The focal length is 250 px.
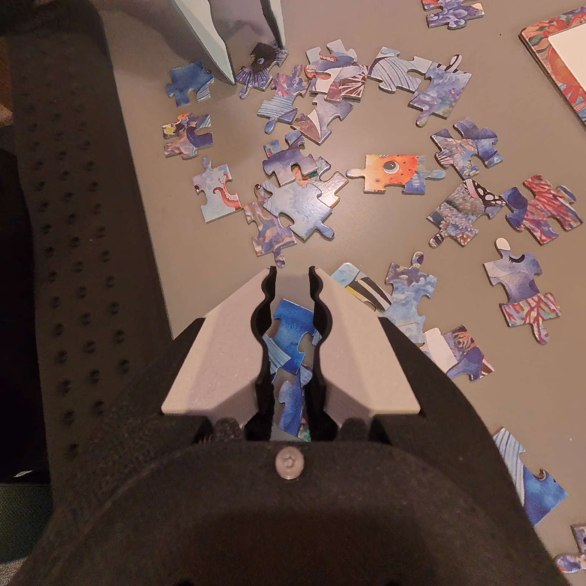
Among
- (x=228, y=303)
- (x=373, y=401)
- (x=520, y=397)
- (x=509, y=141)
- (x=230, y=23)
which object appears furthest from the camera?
(x=230, y=23)

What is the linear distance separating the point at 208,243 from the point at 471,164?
0.718 ft

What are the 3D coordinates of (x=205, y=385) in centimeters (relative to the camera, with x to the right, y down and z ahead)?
(-2.4, 2.6, 6.8)

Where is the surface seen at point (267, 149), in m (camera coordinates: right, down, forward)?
(-0.022, -0.126, 0.216)

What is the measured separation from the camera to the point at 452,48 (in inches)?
8.48

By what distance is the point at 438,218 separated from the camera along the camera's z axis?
0.188 m

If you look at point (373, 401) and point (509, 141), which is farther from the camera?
point (509, 141)

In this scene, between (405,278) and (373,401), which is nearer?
(373,401)

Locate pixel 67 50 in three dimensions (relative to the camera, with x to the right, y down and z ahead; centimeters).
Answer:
(-21.9, -23.5, 23.9)

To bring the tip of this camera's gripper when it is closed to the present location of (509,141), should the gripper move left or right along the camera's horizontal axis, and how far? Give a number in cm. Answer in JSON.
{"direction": "right", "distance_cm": 17.0}

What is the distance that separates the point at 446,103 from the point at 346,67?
93 mm

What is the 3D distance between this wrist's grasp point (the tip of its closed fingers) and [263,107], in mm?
173

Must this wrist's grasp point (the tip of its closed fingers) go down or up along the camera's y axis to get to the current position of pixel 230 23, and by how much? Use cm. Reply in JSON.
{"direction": "up", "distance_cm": 25.9}

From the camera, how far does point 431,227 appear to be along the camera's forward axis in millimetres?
189

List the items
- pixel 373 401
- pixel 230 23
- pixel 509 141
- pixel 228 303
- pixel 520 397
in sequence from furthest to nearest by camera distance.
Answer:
pixel 230 23 → pixel 509 141 → pixel 520 397 → pixel 228 303 → pixel 373 401

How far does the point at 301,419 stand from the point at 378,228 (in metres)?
0.154

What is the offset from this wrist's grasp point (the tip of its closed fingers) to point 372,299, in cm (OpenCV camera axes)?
(5.8, 2.0, 2.9)

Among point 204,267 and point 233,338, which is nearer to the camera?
point 233,338

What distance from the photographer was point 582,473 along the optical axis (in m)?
0.148

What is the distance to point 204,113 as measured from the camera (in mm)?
232

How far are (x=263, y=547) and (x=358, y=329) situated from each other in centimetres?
6.3

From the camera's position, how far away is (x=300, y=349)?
0.182 meters

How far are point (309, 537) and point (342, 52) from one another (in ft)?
1.060

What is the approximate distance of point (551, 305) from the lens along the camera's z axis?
167mm

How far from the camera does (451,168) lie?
19.6cm

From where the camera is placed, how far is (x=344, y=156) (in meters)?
0.208

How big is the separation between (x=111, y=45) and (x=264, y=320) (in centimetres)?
36.5
